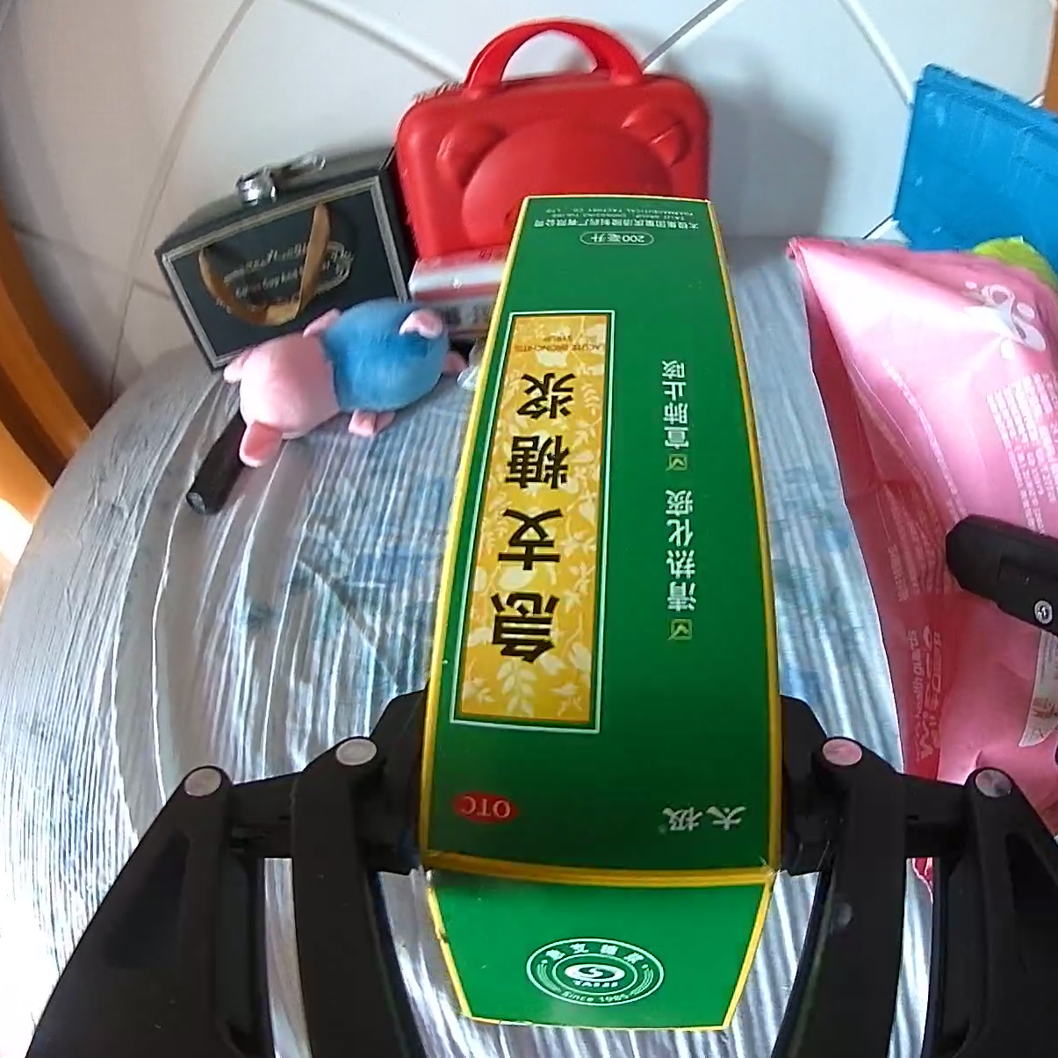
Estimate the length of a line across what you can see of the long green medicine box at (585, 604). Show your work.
Real size ≈ 5.6 cm
Edge pixels: (438, 601), (773, 609)
Apparent size = sqrt((773 - 438)^2 + (609 - 601)^2) = 335 px
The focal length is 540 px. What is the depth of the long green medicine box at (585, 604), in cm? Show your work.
Depth = focal length * real size / apparent size = 540 * 5.6 / 335 = 9.0 cm
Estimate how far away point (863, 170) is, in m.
0.618
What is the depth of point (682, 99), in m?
0.394
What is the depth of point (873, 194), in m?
0.651
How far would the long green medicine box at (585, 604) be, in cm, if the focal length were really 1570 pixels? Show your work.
Depth = focal length * real size / apparent size = 1570 * 5.6 / 335 = 26.2 cm
